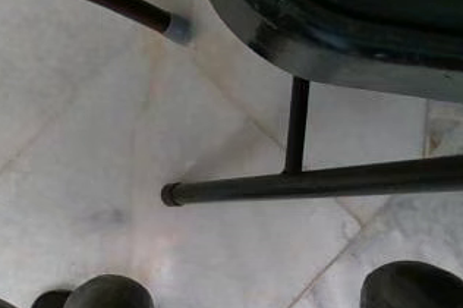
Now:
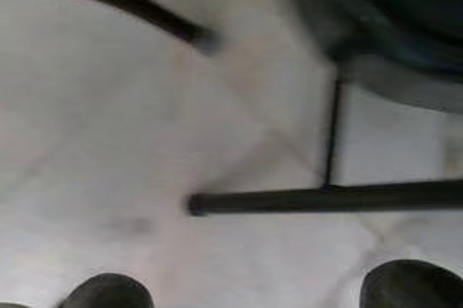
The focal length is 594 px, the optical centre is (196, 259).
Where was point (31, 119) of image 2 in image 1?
[6, 113]
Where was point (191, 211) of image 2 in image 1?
[168, 201]
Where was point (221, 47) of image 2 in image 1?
[195, 35]
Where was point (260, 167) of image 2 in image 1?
[237, 155]
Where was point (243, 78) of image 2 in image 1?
[218, 66]
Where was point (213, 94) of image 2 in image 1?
[187, 83]
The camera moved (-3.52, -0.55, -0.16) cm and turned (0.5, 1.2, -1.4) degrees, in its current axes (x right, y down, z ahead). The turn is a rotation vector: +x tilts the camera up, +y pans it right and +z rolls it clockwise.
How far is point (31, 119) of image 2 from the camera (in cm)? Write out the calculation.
In image 1: (6, 113)
Lens distortion: small
Without the rotation = (6, 113) rotated by (-0.5, -1.2, 1.4) degrees = (-4, 113)
Shift in x = -4 − 31 = -35 px
Pixels from centre = -4 − 196 = -200 px
Depth = (focal length × move right − pixels from centre × move ahead) / shift = (594 × (-3.52) − (-200) × (-0.16)) / (-35) = (-2090.88 − 32) / (-35) = -2122.88 / (-35) = 60.7 cm
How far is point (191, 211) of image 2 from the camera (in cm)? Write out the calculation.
In image 1: (168, 201)
Lens distortion: small
Without the rotation = (168, 201) rotated by (-0.5, -1.2, 1.4) degrees = (157, 205)
Shift in x = 157 − 191 = -34 px
Pixels from centre = 157 − 196 = -39 px
Depth = (focal length × move right − pixels from centre × move ahead) / shift = (594 × (-3.52) − (-39) × (-0.16)) / (-34) = (-2090.88 − 6.24) / (-34) = -2097.12 / (-34) = 61.7 cm
